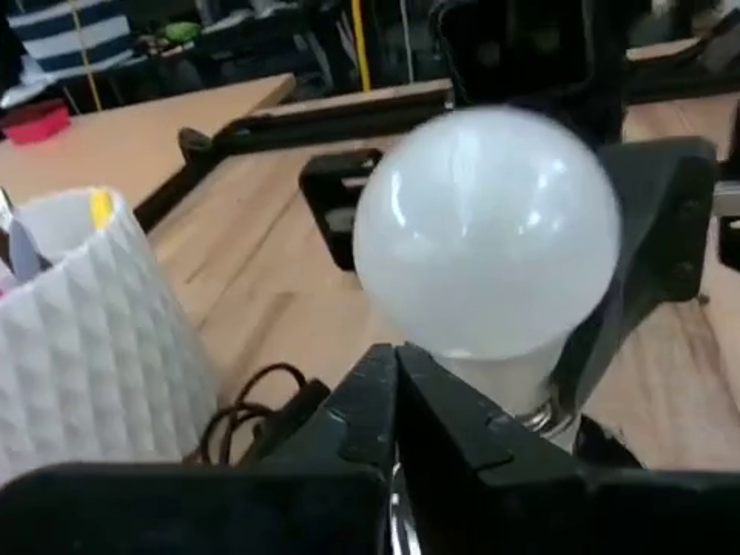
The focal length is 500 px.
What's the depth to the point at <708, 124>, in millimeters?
About 433 millimeters.

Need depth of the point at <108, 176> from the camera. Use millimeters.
About 684 millimeters.

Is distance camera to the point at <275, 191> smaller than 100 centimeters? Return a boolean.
True

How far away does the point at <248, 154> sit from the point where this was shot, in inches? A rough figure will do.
About 24 inches.

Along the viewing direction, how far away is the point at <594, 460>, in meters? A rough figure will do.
About 0.21 meters.

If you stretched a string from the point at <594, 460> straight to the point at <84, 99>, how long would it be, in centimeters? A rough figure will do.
About 271 centimeters.

